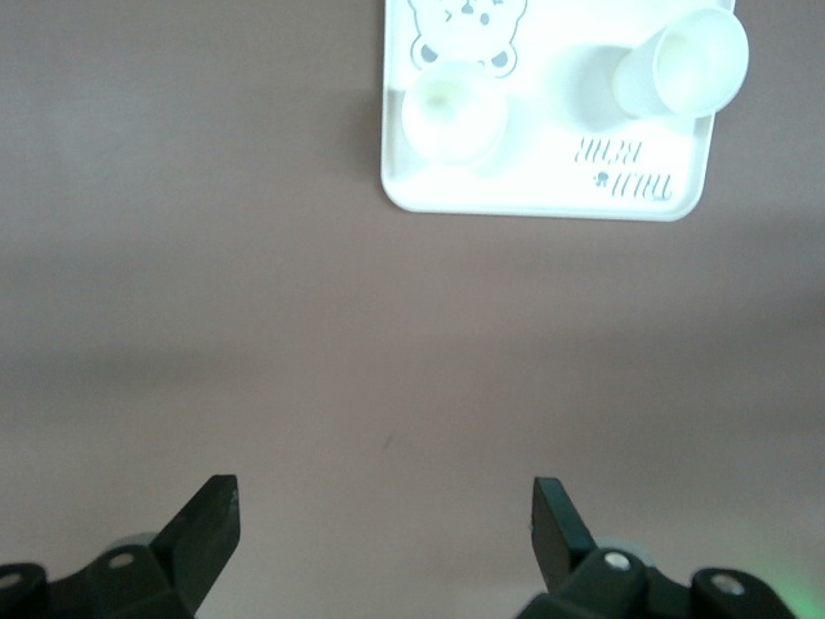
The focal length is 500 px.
the tray at (543,194) left/right from fingers: 5.1 inches right
Cam view up-or-down from the gripper's centerline for the tray at (543,194): Up
fingertip plane to the tray at (543,194): 12.7 inches
